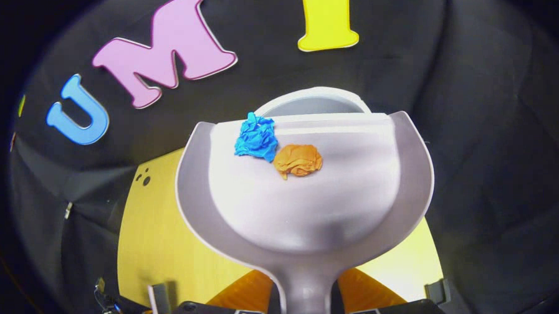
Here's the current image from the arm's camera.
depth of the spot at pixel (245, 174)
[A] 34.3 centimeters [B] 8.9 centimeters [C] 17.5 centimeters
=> C
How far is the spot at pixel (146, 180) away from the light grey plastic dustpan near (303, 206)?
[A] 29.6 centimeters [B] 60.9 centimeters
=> B
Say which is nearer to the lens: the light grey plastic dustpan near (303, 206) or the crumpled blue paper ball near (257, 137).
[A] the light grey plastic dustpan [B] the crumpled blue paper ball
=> A
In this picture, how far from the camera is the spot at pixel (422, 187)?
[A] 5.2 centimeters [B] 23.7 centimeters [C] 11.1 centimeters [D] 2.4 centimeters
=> C
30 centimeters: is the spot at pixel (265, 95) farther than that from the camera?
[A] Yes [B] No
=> A
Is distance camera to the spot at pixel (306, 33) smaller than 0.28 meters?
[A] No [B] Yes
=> A
